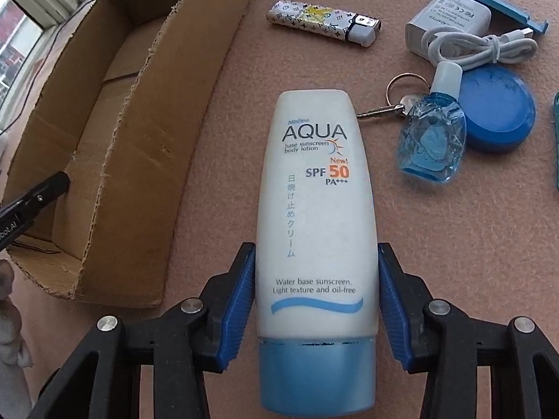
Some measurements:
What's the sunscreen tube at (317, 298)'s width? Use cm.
That'd be about 4.4 cm.

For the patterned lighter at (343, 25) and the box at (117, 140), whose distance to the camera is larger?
I'd go with the patterned lighter.

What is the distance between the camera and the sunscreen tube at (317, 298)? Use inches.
Depth: 3.6 in.

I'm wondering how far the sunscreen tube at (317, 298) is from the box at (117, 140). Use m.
Straight line: 0.101 m.

